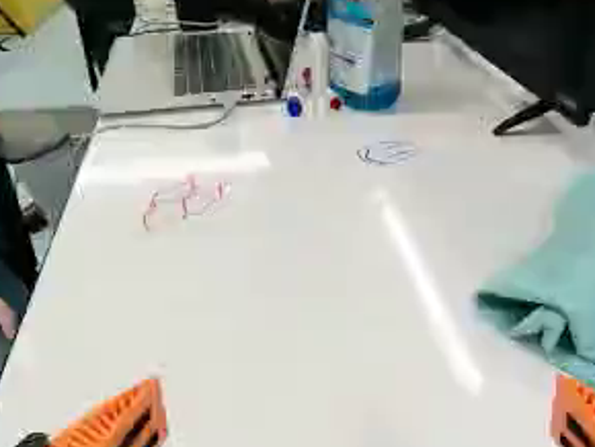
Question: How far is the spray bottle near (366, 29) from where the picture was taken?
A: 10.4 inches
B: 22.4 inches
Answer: B

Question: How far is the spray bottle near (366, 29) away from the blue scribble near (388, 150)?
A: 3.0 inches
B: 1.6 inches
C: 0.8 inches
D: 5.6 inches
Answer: D

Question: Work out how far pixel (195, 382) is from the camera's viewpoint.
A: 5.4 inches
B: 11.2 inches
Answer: B

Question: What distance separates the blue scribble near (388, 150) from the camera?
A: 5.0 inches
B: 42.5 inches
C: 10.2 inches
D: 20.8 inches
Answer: D

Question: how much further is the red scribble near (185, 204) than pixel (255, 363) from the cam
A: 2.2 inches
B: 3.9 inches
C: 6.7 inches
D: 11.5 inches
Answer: C

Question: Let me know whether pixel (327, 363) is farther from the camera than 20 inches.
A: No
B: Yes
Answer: A

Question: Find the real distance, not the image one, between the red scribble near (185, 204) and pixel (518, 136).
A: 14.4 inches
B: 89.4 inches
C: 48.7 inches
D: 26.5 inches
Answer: A

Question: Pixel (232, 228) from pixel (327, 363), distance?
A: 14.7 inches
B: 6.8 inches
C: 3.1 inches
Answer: B

